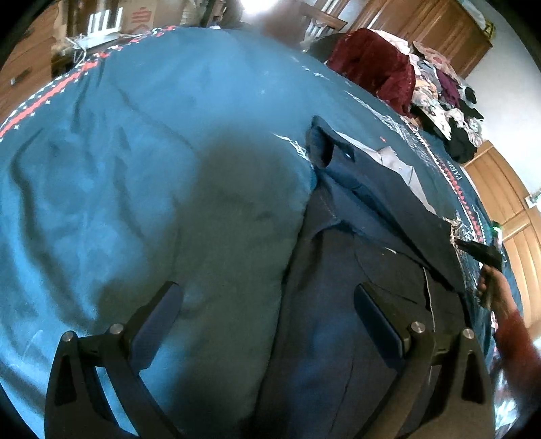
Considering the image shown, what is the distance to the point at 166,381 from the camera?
3.40 inches

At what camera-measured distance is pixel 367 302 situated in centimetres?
8.7

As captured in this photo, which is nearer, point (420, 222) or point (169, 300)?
point (169, 300)

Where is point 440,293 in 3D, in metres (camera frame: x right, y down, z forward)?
(0.295, 0.118, 0.258)

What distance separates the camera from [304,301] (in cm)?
15.1

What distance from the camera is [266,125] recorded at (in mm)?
262

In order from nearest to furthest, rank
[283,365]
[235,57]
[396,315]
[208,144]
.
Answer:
[396,315] < [283,365] < [208,144] < [235,57]

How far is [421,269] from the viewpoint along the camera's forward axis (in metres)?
0.261

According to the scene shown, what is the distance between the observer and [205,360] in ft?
0.338

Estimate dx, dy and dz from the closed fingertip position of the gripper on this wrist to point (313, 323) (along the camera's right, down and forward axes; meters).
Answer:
(0.034, 0.039, 0.014)

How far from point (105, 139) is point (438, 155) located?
1.451 m

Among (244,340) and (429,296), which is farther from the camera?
(429,296)

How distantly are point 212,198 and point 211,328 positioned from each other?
10.1cm

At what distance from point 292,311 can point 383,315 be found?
0.079m

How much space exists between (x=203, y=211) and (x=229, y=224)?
23 millimetres

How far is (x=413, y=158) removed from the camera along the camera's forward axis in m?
0.580

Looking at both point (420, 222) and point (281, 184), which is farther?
point (420, 222)

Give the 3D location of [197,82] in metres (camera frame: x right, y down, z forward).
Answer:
(-0.110, -0.220, 0.254)

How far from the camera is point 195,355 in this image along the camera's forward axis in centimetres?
10.2

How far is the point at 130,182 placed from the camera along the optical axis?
0.140 m

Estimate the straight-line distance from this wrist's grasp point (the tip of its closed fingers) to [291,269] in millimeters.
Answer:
35

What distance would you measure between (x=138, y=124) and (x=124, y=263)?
0.154 meters

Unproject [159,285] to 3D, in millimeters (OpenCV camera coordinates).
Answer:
(-70, 38, 115)

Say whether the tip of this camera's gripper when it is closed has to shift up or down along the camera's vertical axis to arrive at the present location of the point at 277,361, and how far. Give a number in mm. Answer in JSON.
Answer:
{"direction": "down", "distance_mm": 54}

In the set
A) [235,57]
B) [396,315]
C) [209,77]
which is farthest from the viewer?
[235,57]

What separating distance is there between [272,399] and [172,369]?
0.065 metres

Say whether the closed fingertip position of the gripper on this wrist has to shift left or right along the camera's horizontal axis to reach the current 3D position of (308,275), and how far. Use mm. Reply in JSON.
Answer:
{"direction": "right", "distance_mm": 31}
